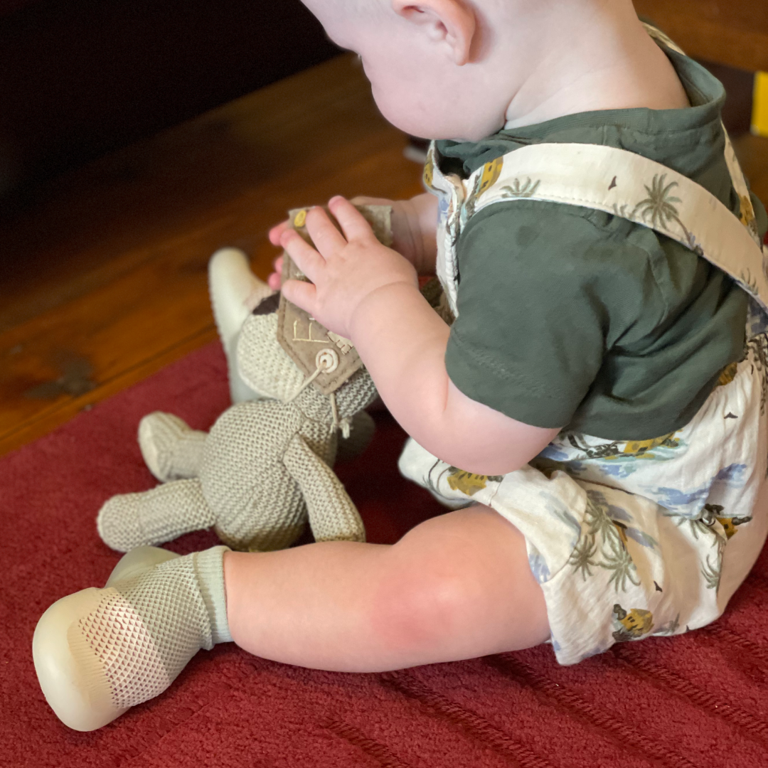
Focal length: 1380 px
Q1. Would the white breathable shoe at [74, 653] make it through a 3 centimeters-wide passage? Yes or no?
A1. No

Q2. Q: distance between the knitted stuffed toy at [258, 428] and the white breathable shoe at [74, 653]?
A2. Approximately 17.5 centimeters

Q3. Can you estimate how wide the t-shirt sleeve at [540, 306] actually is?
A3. Approximately 10.8 centimeters

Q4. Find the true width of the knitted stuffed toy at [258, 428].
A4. Approximately 14.5 centimeters

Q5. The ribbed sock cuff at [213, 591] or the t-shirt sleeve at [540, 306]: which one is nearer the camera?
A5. The t-shirt sleeve

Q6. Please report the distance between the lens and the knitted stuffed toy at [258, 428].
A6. Approximately 83.2 centimeters

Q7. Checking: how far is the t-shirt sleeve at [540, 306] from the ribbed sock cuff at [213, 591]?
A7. Approximately 25.8 centimeters

